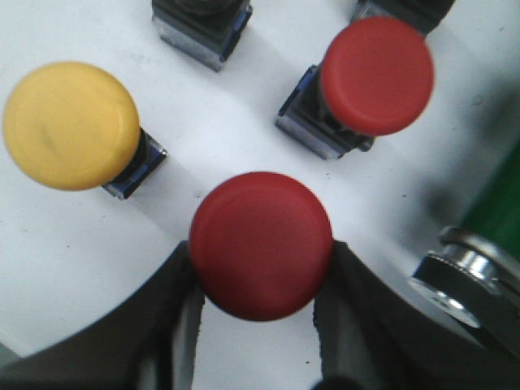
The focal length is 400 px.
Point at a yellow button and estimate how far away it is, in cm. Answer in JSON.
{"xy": [71, 125], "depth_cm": 11.7}
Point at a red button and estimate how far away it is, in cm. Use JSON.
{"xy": [260, 236], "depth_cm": 11.0}
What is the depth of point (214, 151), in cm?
19.6
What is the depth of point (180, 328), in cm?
9.4
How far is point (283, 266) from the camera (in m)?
0.11
